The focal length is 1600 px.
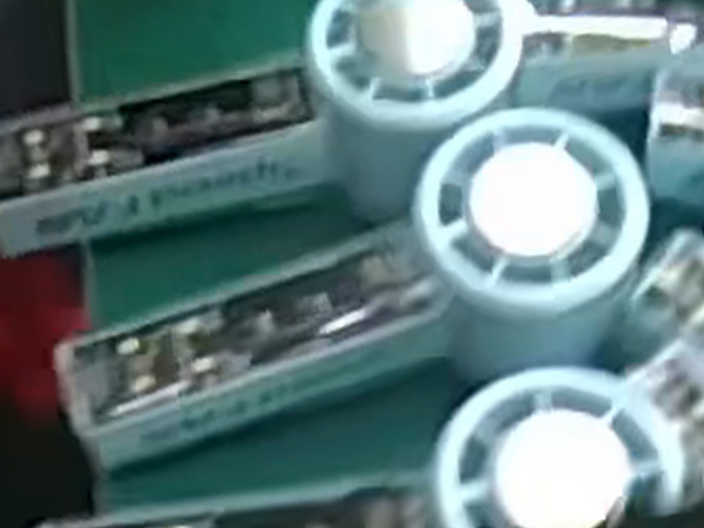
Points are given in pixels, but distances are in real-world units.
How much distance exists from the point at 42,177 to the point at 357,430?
0.360ft

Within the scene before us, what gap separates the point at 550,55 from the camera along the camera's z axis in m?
0.46

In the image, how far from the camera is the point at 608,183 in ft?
1.33

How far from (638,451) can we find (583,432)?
0.044 feet

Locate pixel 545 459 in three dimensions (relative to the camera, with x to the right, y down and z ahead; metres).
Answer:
(0.044, 0.044, 0.361)

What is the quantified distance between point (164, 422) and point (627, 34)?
17.5 centimetres

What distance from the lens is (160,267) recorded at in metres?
0.47

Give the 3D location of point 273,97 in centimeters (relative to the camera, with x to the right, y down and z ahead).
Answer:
(-2.1, -4.5, 43.1)

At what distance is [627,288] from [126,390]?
0.436 feet

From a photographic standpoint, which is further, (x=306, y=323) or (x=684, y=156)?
(x=684, y=156)

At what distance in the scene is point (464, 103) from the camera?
1.379 feet

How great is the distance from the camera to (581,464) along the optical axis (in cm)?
35.8

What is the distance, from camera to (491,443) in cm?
36.7

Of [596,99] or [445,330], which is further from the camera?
[596,99]

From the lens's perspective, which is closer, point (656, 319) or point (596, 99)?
point (656, 319)

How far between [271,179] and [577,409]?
0.12 meters

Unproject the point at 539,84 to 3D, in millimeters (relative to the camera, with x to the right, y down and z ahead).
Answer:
(54, -52, 465)

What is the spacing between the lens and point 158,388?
399 millimetres

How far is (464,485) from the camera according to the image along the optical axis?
1.194 ft

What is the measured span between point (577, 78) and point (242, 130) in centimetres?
10.0

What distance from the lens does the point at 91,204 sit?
43.8 centimetres
